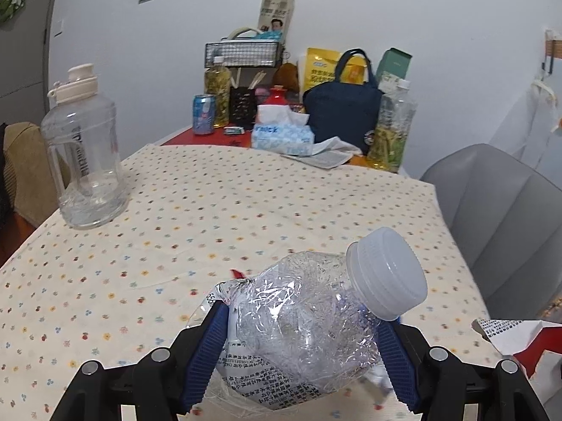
Which direction of camera yaw, left or right, would bring the torn red-and-white wrapper closer to the middle of the image? -> right
If you stood behind the camera looking the way it points, which hand would be on the side of the torn red-and-white wrapper: right or left? -> right
